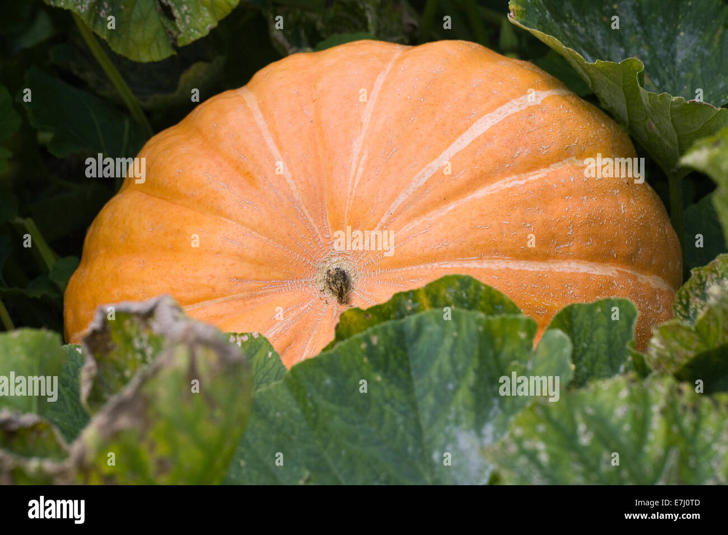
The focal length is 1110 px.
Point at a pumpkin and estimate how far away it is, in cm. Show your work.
Position in the image: (378, 198)
Endpoints: (94, 220), (645, 185)
Apparent size = √((645 - 94)² + (220 - 185)²) = 552 px
Actual size ≈ 50.4 cm
Distance from the camera = focal length × actual size / apparent size = 1110 × 50.4 / 552 = 101.3 cm
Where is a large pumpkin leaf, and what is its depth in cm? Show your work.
Position in the image: (397, 402)
Endpoints: (234, 458), (569, 347)
Apparent size = √((569 - 234)² + (458 - 347)²) = 353 px
Actual size ≈ 24.6 cm
Distance from the camera = focal length × actual size / apparent size = 1110 × 24.6 / 353 = 77.4 cm
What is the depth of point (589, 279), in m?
1.001
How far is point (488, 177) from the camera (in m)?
1.003
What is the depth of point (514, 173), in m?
1.008
